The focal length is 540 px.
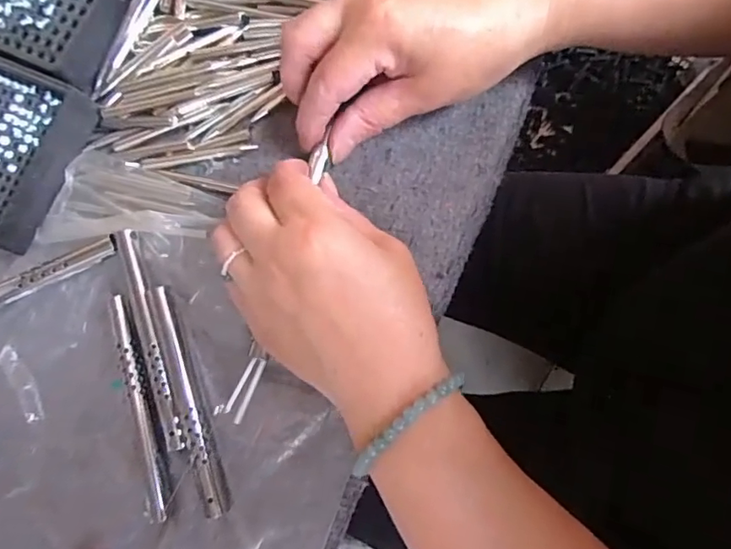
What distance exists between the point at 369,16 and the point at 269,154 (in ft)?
0.300

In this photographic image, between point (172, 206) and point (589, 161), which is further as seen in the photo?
point (589, 161)

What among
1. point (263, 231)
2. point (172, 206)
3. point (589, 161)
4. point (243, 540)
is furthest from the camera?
point (589, 161)

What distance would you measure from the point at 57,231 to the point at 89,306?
42 millimetres

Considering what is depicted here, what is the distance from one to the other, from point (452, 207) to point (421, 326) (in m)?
0.077

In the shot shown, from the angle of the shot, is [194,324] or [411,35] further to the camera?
[194,324]

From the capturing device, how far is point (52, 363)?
0.917 ft

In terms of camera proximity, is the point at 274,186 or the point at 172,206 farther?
the point at 172,206

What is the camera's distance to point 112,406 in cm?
26.9

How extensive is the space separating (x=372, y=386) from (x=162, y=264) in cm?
12.8

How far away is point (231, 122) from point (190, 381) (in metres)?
0.135

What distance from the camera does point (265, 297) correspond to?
0.744ft

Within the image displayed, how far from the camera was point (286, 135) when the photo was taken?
291 millimetres

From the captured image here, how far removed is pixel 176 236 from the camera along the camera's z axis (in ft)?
0.904

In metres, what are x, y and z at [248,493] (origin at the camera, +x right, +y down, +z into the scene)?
(-0.054, 0.102, 0.253)

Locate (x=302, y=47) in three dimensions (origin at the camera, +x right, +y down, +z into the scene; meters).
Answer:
(-0.029, -0.105, 0.253)

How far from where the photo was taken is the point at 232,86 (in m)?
0.288

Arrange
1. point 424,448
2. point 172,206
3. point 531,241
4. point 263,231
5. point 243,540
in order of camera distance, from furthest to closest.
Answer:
point 531,241 > point 172,206 > point 243,540 > point 263,231 > point 424,448

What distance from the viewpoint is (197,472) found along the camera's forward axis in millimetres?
249

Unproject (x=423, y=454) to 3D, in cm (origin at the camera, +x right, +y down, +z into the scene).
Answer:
(2.2, 6.8, 20.6)

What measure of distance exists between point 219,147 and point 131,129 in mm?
47

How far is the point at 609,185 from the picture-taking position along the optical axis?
1.643 feet

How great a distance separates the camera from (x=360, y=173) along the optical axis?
281 millimetres
